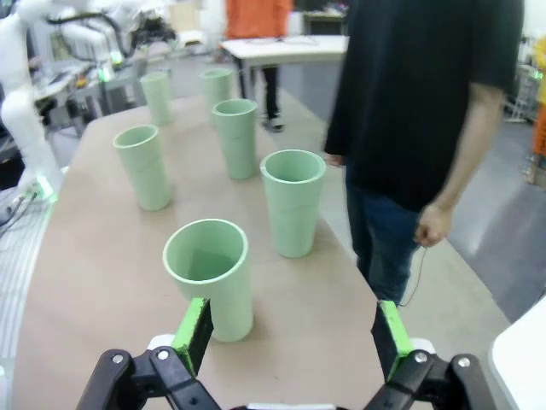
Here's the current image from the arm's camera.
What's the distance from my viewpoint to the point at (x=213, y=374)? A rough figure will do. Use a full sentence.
Looking through the camera, the point at (x=213, y=374) is about 0.36 m away.
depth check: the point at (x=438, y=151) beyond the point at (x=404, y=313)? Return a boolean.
false
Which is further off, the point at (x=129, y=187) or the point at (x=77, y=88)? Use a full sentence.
Comparing the point at (x=129, y=187) with the point at (x=77, y=88), the object at greater depth is the point at (x=77, y=88).
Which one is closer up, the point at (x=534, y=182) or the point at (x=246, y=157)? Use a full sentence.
From the camera's viewpoint, the closer of the point at (x=534, y=182) and the point at (x=246, y=157) is the point at (x=246, y=157).
